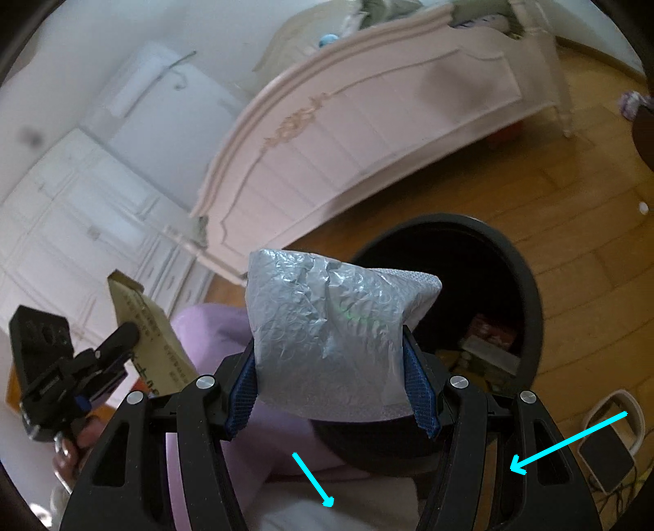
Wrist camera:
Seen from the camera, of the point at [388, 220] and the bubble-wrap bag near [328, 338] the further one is the point at [388, 220].
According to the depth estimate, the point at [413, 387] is 3.5 inches from the camera.
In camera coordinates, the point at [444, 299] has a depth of 15.3 inches.
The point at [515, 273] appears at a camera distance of 6.4 inches.
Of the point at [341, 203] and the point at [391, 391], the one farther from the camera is the point at [341, 203].
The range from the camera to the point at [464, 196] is 32.1 inches.
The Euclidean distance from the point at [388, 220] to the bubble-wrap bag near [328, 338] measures 40.0 inches.
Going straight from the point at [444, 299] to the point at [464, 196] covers 24.5 inches.
